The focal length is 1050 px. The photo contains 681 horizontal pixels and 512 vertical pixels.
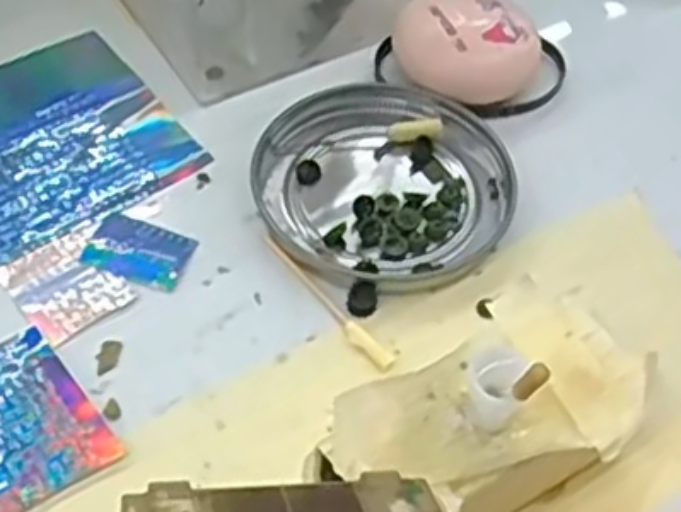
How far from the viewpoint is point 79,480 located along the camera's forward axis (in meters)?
0.262

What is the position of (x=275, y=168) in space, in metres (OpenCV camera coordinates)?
(-0.020, -0.028, 0.332)

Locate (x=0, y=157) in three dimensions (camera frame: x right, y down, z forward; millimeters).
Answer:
(-104, -30, 329)

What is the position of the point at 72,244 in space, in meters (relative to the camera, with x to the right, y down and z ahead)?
(-0.078, -0.003, 0.309)

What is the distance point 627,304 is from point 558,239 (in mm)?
29

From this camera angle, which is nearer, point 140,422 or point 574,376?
point 574,376

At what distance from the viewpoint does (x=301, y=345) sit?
29.2cm

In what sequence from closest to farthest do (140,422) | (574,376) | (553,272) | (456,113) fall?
(574,376) → (140,422) → (553,272) → (456,113)

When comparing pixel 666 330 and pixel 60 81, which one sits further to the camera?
pixel 60 81

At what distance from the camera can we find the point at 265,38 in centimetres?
35.6

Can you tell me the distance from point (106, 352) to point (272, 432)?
0.170 ft

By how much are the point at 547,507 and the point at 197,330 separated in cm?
10.7

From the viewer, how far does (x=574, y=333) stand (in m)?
0.259

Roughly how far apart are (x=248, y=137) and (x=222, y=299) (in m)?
0.061

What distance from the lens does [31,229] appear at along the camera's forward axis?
31.2cm

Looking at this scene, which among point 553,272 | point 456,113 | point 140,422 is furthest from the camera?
point 456,113

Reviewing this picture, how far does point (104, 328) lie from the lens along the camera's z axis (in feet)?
0.958

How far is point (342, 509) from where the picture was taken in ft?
0.543

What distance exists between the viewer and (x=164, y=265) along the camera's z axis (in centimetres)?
30.6

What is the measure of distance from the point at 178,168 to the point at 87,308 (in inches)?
2.27

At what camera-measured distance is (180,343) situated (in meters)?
0.291

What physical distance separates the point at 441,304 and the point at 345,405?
0.258ft
